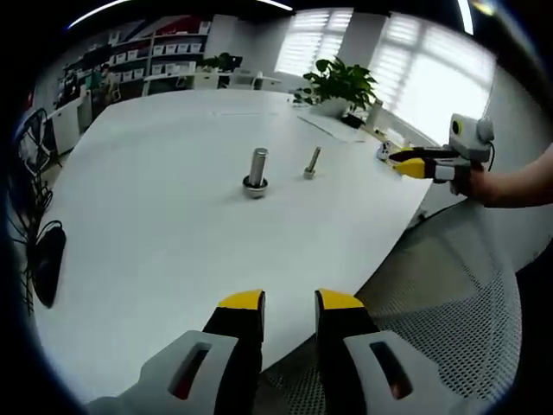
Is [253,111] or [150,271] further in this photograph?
[253,111]

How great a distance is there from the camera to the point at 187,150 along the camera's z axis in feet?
1.003

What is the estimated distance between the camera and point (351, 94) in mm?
828

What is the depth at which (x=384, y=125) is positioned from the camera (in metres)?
1.311

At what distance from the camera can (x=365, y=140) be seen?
728mm

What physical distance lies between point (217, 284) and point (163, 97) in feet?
3.136

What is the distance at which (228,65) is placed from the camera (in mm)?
2449

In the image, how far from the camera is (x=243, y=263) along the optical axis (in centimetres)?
18.0

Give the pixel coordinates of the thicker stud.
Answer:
[257,171]

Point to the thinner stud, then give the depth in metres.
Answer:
(312, 162), 0.309 metres

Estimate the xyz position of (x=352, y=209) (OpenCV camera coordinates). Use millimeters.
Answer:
(112, -2, 302)

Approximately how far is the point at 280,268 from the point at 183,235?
11.4 cm

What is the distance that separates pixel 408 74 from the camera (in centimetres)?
156.2

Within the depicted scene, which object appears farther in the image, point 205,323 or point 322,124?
point 322,124

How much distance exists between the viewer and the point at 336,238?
0.793ft

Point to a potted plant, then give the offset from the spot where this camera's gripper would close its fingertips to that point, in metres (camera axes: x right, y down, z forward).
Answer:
(340, 85), offset (0.289, -0.726, 0.664)

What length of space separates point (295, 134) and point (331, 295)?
0.488m

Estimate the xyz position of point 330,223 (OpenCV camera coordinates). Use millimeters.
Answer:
(62, 19, 260)

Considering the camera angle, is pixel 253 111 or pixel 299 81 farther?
pixel 299 81

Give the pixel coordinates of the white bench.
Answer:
(173, 215)

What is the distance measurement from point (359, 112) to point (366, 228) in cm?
106.1
